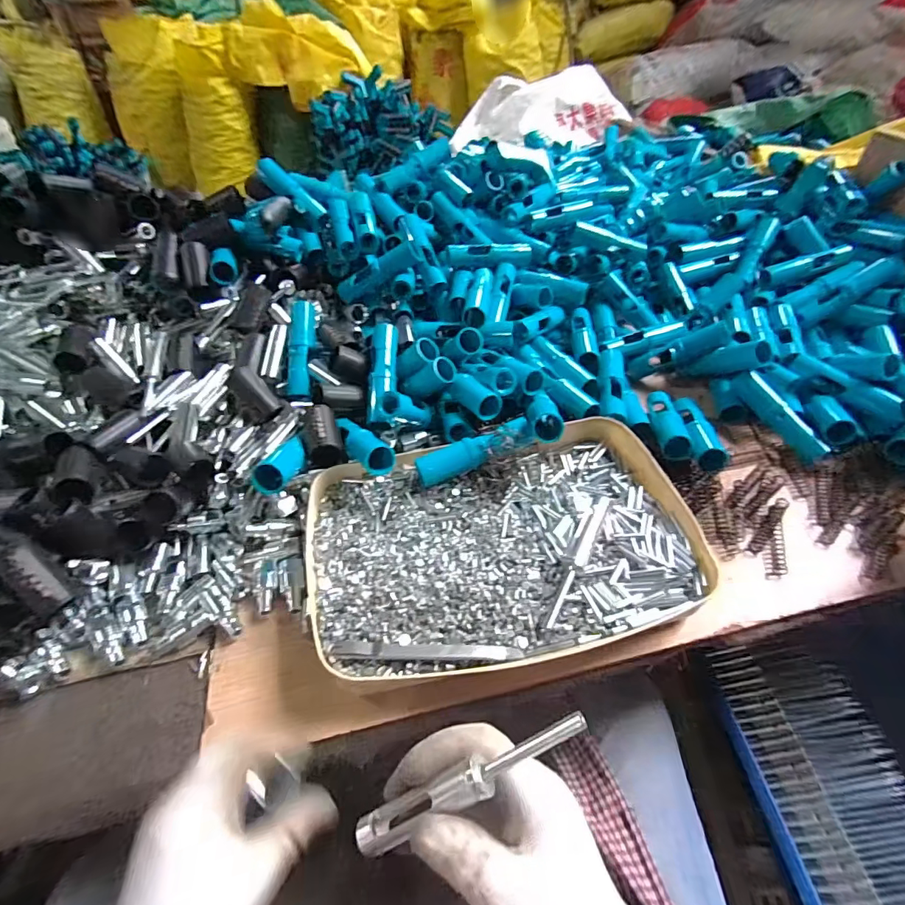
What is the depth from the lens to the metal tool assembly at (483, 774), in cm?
23.2
